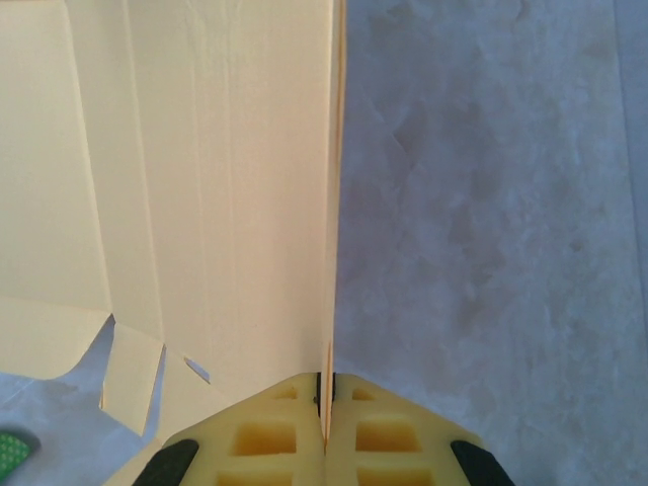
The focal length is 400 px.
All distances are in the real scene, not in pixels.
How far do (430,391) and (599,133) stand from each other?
29.9cm

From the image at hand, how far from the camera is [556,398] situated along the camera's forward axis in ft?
1.274

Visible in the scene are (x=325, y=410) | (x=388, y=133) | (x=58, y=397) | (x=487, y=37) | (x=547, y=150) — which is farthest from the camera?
(x=547, y=150)

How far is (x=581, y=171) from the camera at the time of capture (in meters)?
0.382

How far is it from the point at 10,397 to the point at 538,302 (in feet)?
1.374

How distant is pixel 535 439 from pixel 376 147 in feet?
1.050

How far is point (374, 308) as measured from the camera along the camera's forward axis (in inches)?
12.59

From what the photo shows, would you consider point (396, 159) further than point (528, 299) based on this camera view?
No

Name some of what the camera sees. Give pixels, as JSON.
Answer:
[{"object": "upright box panel", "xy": [203, 203]}]

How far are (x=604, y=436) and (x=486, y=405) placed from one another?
0.537 ft

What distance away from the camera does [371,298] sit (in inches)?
12.53

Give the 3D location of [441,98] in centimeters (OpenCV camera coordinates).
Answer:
(9.8, -12.3, 32.9)

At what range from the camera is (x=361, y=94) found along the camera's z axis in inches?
12.06

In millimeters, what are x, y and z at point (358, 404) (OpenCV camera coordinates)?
(7, 30, 75)

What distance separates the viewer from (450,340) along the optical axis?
0.345 meters

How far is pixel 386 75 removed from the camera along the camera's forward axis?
312 millimetres

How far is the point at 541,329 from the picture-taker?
377 mm

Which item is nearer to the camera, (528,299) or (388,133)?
(388,133)
